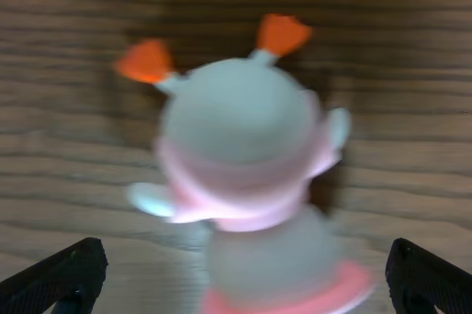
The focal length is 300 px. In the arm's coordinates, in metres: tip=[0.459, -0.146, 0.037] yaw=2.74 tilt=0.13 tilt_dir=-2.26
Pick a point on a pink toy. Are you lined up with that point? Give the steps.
Pink toy: at (248, 142)
Where the gripper would land: (235, 189)
Gap right in the image: about 0.003 m
Gap up in the image: about 0.035 m
Image right, in the arm's axes = (cos(yaw), sin(yaw)) = (cos(2.74), sin(2.74)) = (-0.920, 0.391)
Image up, in the arm's axes = (-sin(yaw), cos(yaw)) = (-0.391, -0.920)
Move = gap right * image right + gap up * image up = 0.003 * (-0.920, 0.391) + 0.035 * (-0.391, -0.920) = (-0.016, -0.031) m
Goal = tip + move = (0.459, -0.146) + (-0.016, -0.031) = (0.443, -0.177) m
Distance to move = sqrt((-0.016)^2 + (-0.031)^2) = 0.035 m
Lined up (within 0.02 m)? 0.035 >= 0.02, so no
